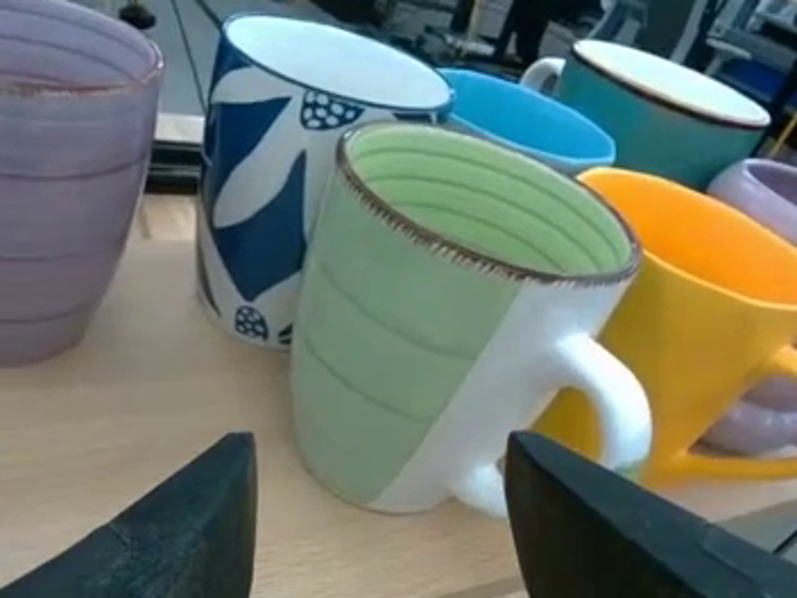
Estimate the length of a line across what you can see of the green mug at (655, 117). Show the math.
Real span ≈ 11.7 cm
Opposite edges: (530, 68), (749, 155)
Apparent span = √((749 − 530)² + (155 − 68)²) = 236 px
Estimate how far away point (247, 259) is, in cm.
26.7
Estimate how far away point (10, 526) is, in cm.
20.4
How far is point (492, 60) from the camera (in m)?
3.672
